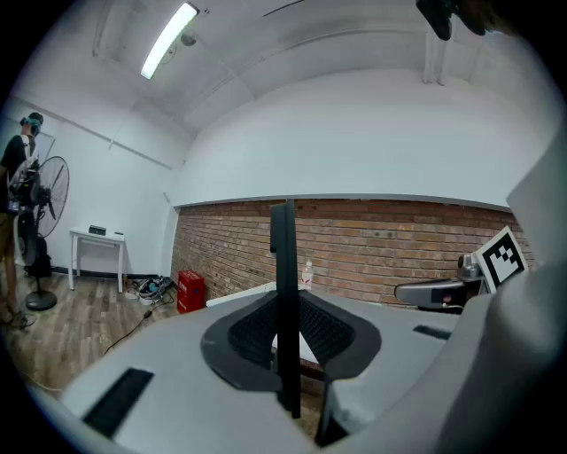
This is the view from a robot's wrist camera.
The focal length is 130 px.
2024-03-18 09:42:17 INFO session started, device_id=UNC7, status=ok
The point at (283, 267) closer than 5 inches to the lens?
Yes.

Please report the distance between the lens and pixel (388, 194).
26.8 inches.

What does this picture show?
A fisheye view of a white-walled room with a brick section, a wood-look floor, a person near a standing fan, and pale and black gripper parts in the foreground.

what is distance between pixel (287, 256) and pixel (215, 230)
64.3 inches.

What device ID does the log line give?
UNC7

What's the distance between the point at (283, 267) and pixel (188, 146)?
135.0 inches.

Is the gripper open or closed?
I can't tell for certain from this view.

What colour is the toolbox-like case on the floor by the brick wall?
Red

